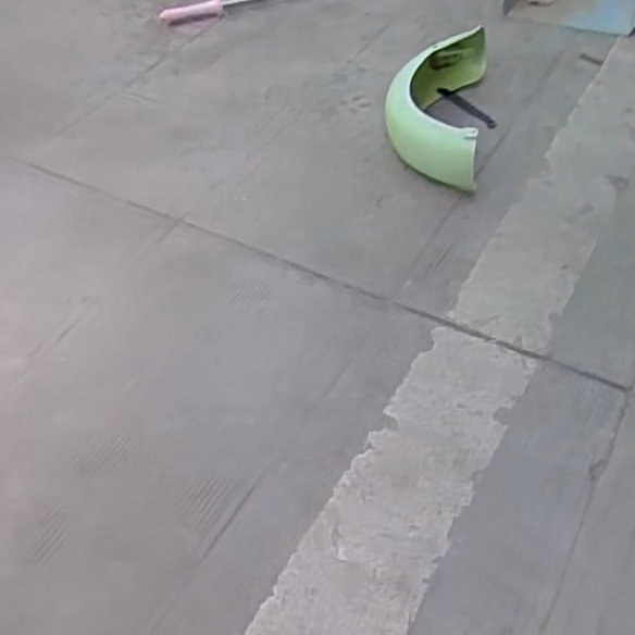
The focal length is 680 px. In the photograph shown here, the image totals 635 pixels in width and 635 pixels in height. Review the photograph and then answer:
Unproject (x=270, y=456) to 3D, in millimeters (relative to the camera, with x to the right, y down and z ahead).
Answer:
(-60, 176, 861)

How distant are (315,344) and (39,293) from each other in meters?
0.45

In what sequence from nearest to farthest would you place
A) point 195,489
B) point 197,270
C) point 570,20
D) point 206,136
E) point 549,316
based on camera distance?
point 195,489
point 549,316
point 197,270
point 206,136
point 570,20

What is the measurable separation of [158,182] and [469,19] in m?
0.91

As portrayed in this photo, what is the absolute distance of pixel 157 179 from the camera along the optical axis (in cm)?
117.6

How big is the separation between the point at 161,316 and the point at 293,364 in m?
0.23

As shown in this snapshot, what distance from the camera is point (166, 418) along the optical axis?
0.92 metres

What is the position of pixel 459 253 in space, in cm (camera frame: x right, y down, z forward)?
(22.2, -10.0, 106.0)

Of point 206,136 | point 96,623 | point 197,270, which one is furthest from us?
point 206,136

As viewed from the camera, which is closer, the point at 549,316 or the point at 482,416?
the point at 482,416

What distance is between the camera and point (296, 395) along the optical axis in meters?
0.91

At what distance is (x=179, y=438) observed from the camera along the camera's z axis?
35.10 inches

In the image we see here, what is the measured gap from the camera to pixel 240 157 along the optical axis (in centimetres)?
125.0

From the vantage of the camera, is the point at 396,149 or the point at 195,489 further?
the point at 396,149

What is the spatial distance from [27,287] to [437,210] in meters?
0.67

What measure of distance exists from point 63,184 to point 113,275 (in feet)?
0.82

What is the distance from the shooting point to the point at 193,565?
77.9cm

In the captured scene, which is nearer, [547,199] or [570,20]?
[547,199]

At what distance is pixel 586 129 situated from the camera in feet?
4.24

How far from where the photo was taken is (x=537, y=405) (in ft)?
2.87

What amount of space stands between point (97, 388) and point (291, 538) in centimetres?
35.7

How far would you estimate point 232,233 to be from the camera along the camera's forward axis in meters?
1.12

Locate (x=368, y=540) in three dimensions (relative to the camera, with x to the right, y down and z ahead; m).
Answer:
(0.057, 0.252, 0.766)
